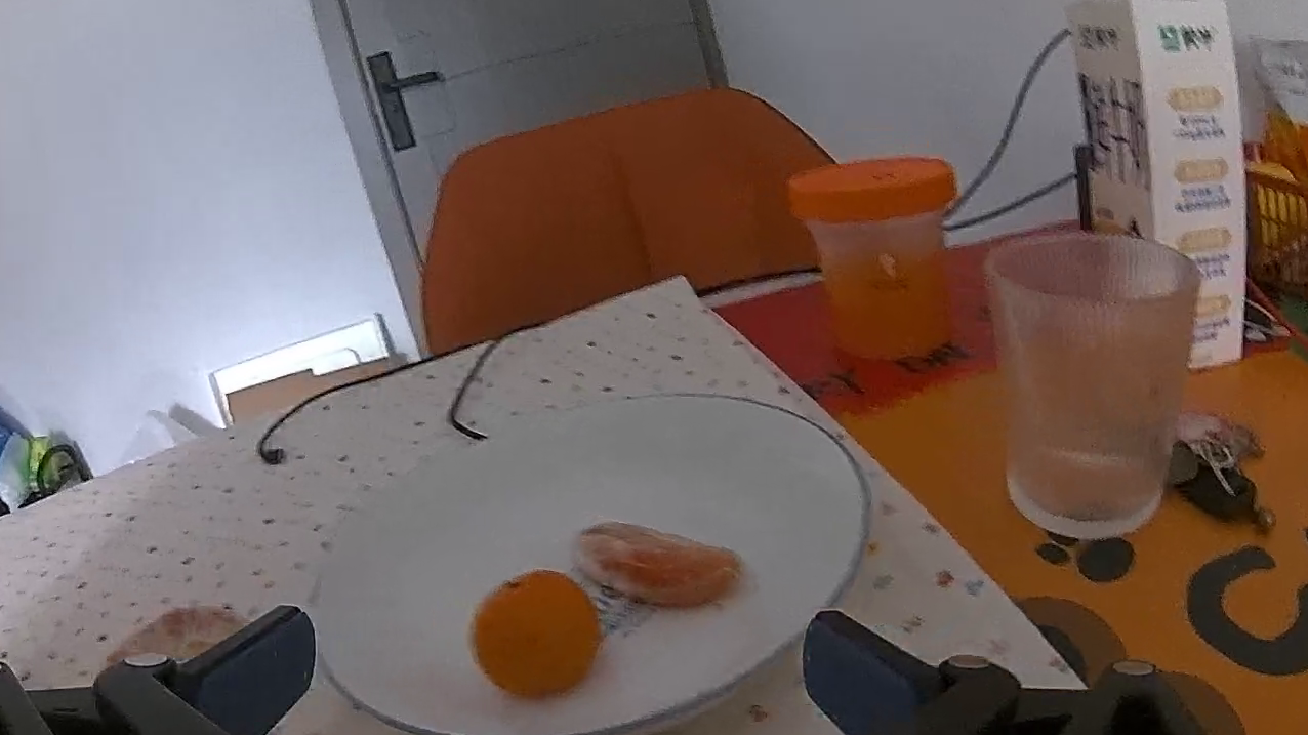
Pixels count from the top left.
Set the gripper width for the small round orange fruit @ 535,630: how wide is it, in mm? Answer in a sentence.
Measured across, the small round orange fruit @ 535,630 comes to 43 millimeters.
Please identify which of the small round orange fruit @ 535,630 and the white plate @ 735,473 is nearest the camera. Answer in a sentence.
For the small round orange fruit @ 535,630 versus the white plate @ 735,473, closer to the camera is the small round orange fruit.
